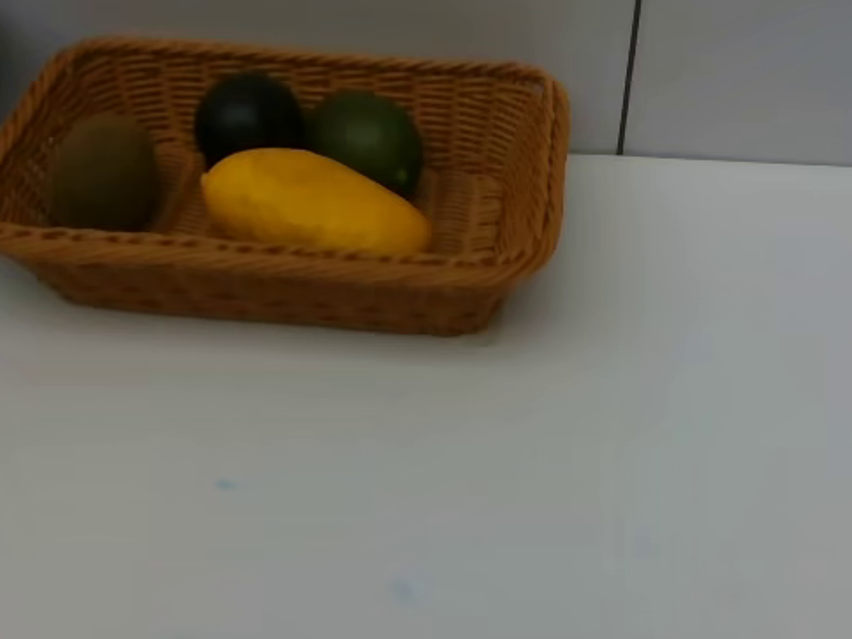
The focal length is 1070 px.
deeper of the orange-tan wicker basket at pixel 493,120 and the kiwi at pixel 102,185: The orange-tan wicker basket
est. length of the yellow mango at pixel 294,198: 11.3 cm
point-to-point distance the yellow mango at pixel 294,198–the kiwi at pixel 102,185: 10.2 cm
